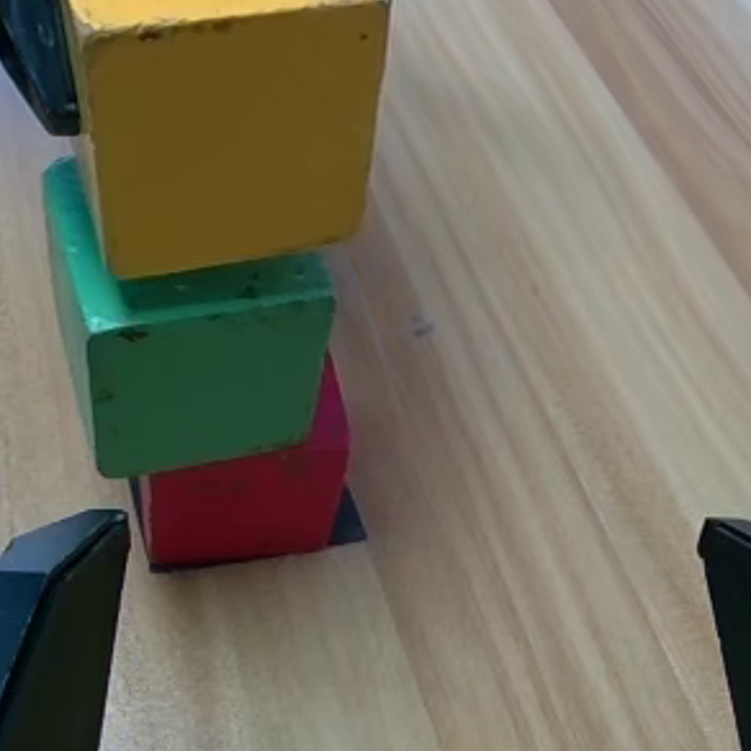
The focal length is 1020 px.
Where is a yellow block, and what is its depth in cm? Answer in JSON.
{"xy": [227, 6], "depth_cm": 11.8}
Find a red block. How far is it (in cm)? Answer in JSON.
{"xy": [250, 507], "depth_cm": 20.6}
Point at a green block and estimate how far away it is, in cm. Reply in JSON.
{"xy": [199, 366], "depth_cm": 16.3}
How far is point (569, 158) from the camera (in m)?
0.32
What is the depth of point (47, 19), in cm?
13.0
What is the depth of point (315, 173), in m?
0.14
